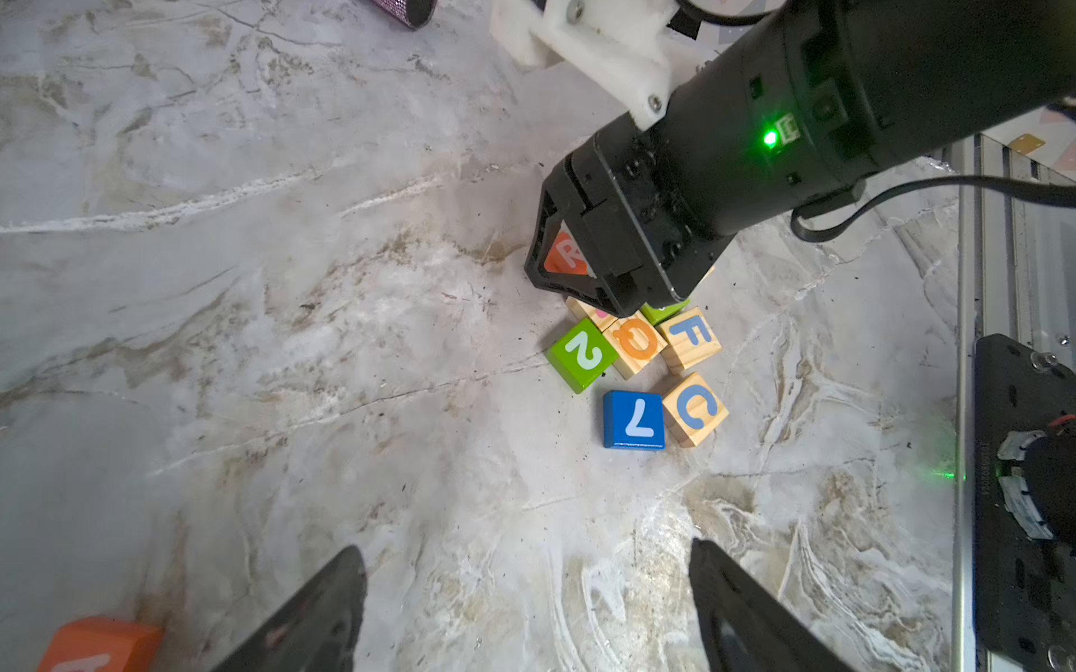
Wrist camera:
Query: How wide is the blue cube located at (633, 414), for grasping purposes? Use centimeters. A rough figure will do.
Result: Around 3 centimeters, I'd say.
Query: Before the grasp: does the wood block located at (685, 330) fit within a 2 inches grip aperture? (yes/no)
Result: yes
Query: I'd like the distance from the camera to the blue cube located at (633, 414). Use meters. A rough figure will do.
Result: Somewhere near 0.21 meters.
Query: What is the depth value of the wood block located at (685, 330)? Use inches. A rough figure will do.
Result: That's 9 inches.
